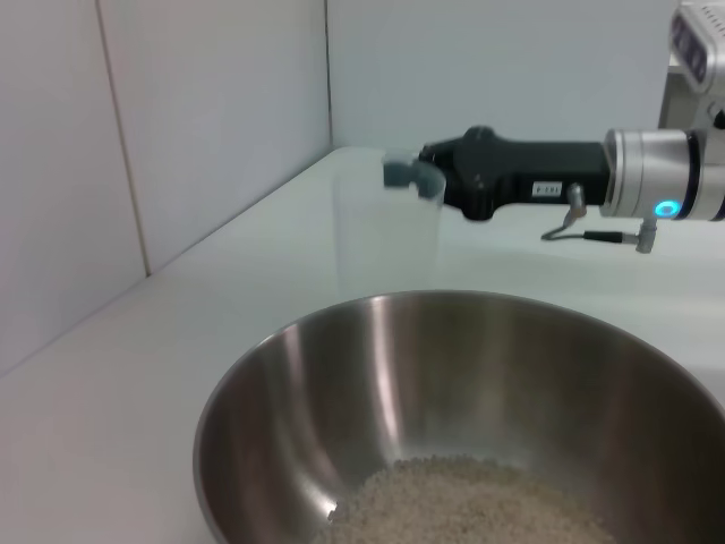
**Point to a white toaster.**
I can't spot any white toaster.

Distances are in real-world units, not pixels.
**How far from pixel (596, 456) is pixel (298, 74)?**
Around 561 millimetres, point to point.

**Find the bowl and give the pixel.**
(340, 398)

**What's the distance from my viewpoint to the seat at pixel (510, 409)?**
I can't spot any seat.

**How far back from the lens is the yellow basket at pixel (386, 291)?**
I can't answer that: there isn't a yellow basket in the photo.

